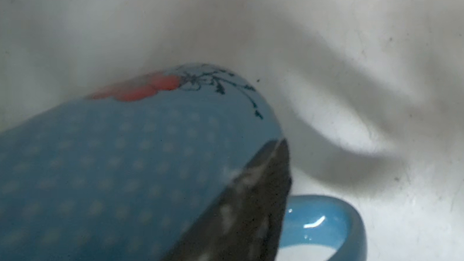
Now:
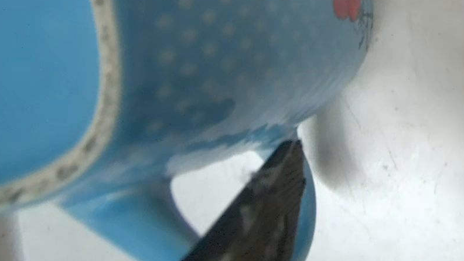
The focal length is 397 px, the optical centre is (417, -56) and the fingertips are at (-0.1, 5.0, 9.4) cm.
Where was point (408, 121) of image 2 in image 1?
[424, 130]
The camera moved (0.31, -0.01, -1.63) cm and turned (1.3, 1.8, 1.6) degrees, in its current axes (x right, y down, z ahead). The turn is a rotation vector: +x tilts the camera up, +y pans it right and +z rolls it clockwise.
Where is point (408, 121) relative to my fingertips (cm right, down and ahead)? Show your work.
Match in image 1: (424, 130)
Lens distortion: small
With the camera's turn undone = (424, 130) rotated by (-1.3, -1.8, -1.6) degrees = (417, 141)
Parallax in y = 141 - 121 = 20 px
Pixels from centre = 141 - (-56) = 197 px
Depth = (focal length × move down - pixels from centre × move ahead) / parallax = (397 × (-0.01) - 197 × (-1.63)) / 20 = (-3.97 - (-321.11)) / 20 = 317.14 / 20 = 15.9 cm
Right of the camera ≈ -0.4 cm
Down from the camera ≈ 6.6 cm
From the fingertips = (right, down, depth) - fingertips = (-0.4, 6.6, 15.9) - (-0.1, 5.0, 9.4) = (-0.3, 1.6, 6.5) cm
Between the fingers? no
